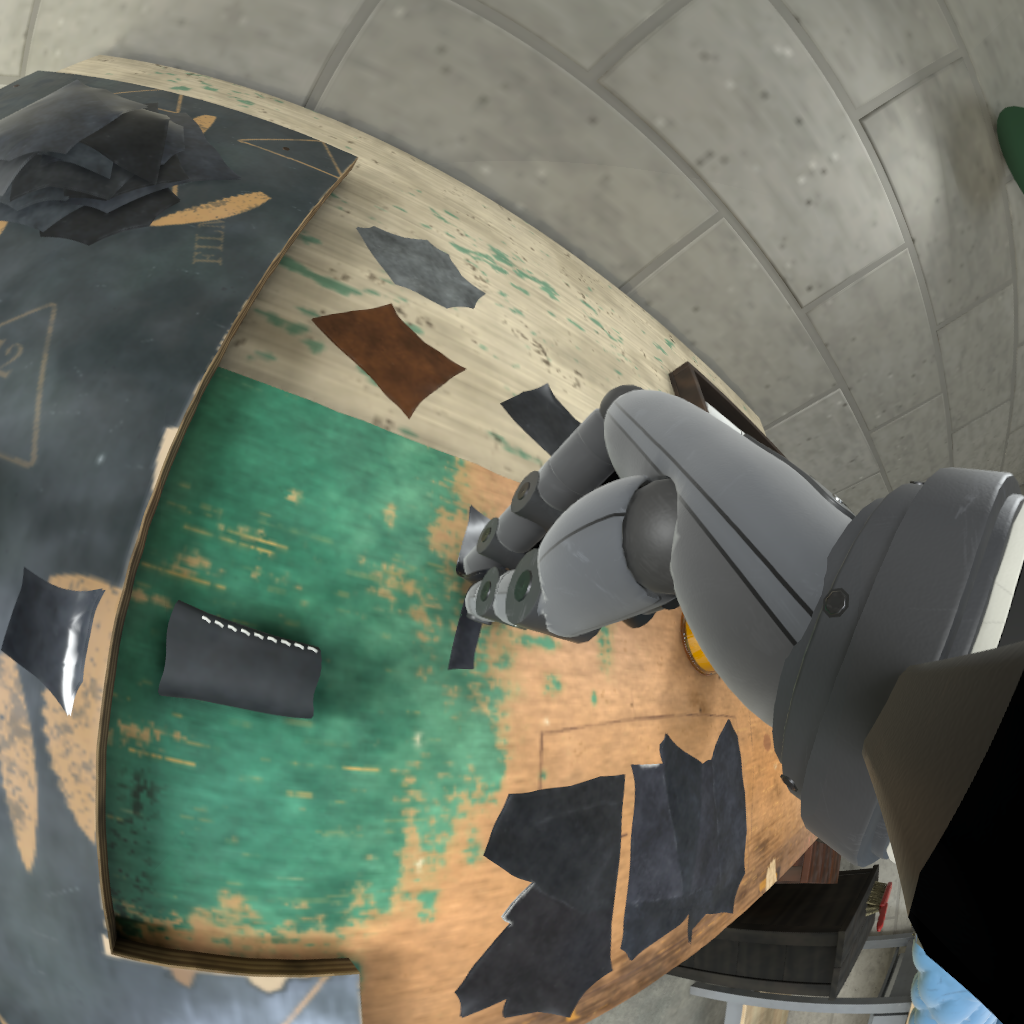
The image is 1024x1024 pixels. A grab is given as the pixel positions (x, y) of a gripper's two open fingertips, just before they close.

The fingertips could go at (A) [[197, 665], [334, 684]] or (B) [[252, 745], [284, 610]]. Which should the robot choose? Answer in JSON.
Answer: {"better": "B", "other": "finger_hits_object"}

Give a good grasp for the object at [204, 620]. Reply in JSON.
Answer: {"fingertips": [[231, 742], [253, 597]]}

